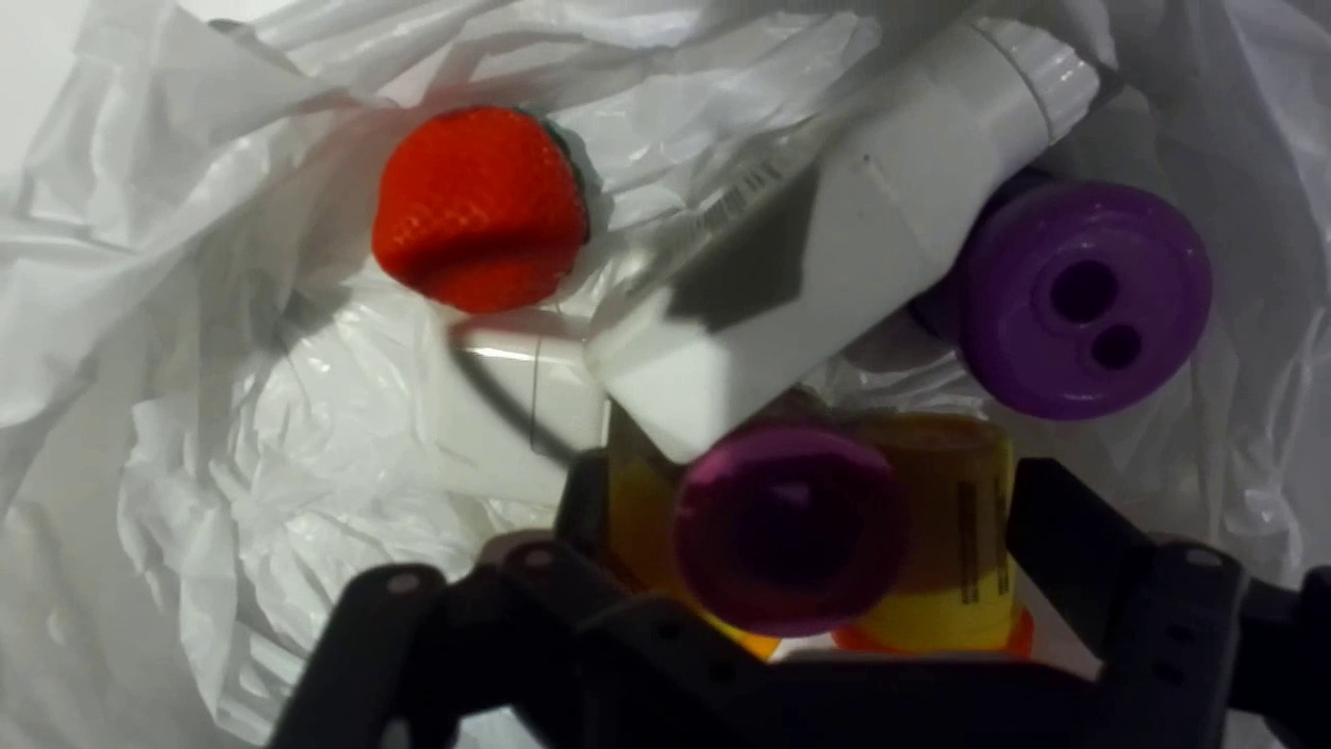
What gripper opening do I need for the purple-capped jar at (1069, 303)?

The width across the purple-capped jar at (1069, 303) works out to 45 mm.

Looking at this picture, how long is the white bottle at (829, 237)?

The true length of the white bottle at (829, 237), not its pixel size, is 106 mm.

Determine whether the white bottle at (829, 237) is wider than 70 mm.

no

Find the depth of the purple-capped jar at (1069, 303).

The purple-capped jar at (1069, 303) appears at a camera distance of 140 mm.

